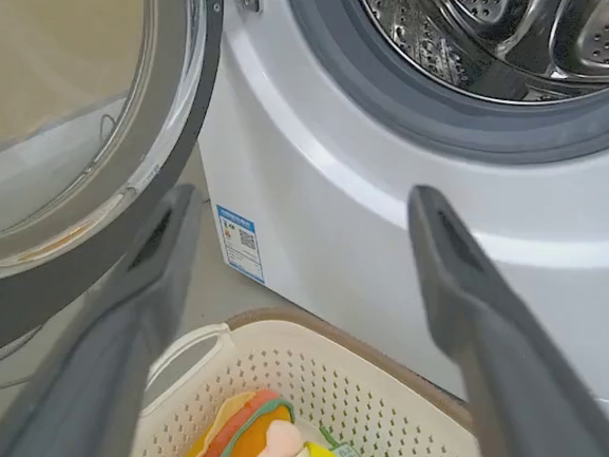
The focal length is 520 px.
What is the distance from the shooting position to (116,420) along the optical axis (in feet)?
0.236

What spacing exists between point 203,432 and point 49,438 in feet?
1.586

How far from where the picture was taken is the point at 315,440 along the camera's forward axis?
54.4 centimetres

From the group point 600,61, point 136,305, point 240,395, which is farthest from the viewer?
point 600,61

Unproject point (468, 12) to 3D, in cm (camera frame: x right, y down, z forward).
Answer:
(23.3, -30.8, 71.1)

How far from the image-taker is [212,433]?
488 millimetres

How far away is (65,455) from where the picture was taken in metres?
0.064

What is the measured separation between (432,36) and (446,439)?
0.520 metres

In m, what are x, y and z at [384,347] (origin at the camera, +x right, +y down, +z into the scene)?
(0.090, 0.132, 0.603)

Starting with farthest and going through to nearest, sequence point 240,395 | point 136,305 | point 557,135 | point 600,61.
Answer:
point 600,61
point 240,395
point 557,135
point 136,305

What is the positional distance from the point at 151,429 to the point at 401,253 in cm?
27.0

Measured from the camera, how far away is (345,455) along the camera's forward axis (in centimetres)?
50.6

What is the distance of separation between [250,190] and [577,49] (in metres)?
0.464

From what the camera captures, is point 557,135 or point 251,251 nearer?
point 557,135

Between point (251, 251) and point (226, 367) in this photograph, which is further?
point (251, 251)

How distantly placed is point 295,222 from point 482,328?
0.504 metres

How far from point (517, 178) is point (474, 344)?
0.353m

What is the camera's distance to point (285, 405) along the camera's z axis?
1.739 ft

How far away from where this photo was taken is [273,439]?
1.604 feet

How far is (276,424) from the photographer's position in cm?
49.7

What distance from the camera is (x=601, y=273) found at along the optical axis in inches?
14.84

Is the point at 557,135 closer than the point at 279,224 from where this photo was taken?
Yes

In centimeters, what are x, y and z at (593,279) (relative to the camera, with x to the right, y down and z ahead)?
(21.0, 3.6, 38.4)
